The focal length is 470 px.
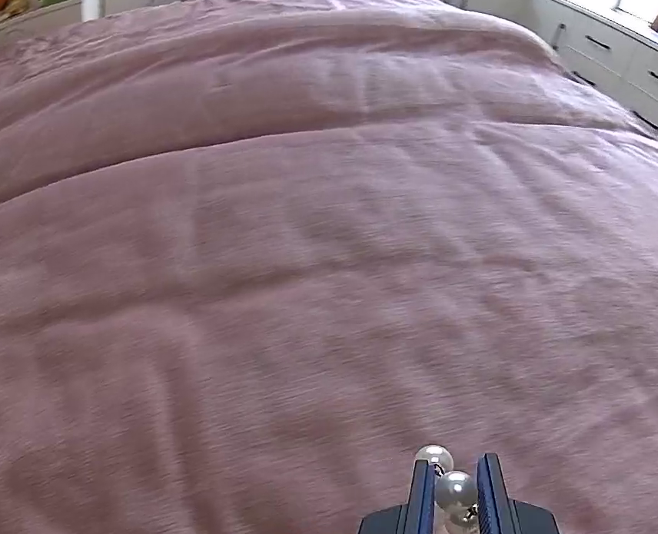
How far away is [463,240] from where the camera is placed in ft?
1.067

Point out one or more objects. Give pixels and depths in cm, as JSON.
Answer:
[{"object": "pearl earring", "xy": [456, 490], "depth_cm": 11.0}]

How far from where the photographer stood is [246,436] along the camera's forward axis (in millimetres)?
208

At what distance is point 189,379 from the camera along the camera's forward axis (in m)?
0.233

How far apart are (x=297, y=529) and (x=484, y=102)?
0.503 metres

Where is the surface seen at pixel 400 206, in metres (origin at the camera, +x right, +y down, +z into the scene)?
(0.052, -0.046, 0.353)

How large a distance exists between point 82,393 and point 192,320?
0.252ft

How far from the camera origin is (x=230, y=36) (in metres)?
0.583

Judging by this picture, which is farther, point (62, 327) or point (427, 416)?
point (62, 327)

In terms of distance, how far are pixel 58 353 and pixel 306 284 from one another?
0.529 ft

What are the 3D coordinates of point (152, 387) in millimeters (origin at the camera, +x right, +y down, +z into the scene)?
(-94, 57, 230)

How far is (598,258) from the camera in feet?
1.028

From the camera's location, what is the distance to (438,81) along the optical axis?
542 mm

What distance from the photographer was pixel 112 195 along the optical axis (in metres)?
0.364

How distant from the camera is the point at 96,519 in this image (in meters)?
0.177

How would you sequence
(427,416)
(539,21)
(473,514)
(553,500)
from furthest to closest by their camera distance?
(539,21), (427,416), (553,500), (473,514)

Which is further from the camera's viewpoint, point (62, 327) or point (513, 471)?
point (62, 327)

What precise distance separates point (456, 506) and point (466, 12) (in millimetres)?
845
